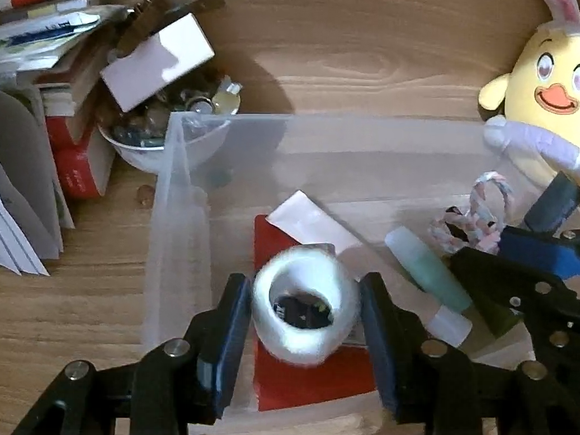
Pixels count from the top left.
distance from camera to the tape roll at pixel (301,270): 12.1 centimetres
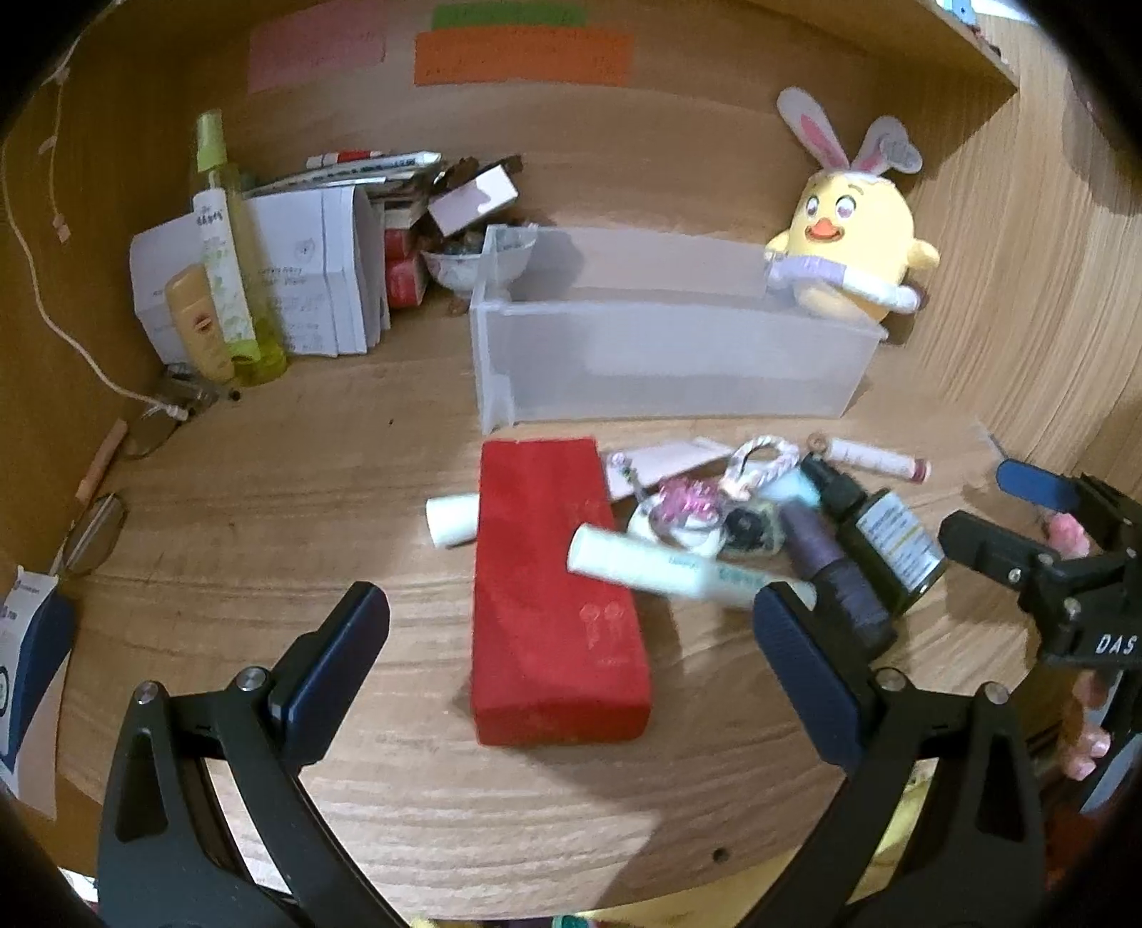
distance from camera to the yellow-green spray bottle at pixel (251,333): 25.1 centimetres
